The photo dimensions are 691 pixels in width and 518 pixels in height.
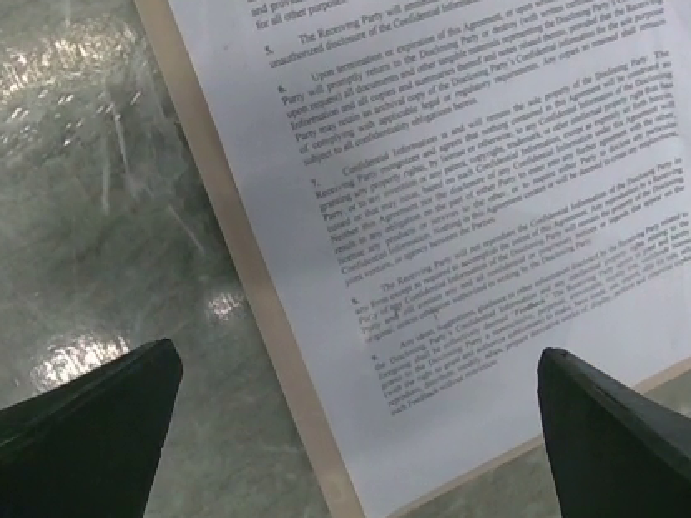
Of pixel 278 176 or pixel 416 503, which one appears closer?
pixel 278 176

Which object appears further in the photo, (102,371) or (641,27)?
(641,27)

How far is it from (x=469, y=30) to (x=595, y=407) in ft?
0.57

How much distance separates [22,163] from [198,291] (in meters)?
0.07

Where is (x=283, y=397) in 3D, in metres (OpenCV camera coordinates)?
(-0.024, 0.054, 0.251)

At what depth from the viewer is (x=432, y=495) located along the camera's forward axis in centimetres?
28.2

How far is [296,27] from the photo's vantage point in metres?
0.22

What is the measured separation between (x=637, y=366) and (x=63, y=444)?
0.27 metres

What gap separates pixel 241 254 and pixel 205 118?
4.8 centimetres

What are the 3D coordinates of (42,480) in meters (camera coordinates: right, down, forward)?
(-0.043, 0.032, 0.093)

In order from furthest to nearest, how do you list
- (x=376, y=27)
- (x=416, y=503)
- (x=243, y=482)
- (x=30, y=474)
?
(x=416, y=503) → (x=243, y=482) → (x=376, y=27) → (x=30, y=474)

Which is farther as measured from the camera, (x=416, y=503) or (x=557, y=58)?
(x=416, y=503)

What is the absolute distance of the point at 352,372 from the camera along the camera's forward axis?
256mm

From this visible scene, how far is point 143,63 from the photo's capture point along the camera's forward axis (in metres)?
0.21

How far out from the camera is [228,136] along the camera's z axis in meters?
0.22

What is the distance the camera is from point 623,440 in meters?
0.10

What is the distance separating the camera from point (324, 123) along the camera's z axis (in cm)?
23.3

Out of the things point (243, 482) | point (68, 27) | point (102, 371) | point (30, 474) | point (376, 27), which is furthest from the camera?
point (243, 482)

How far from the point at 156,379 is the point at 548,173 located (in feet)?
0.61

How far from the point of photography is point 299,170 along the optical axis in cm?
23.4

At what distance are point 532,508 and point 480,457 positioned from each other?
45mm

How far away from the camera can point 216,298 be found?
0.769 feet

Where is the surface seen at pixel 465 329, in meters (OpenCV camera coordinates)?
(0.050, 0.029, 0.267)
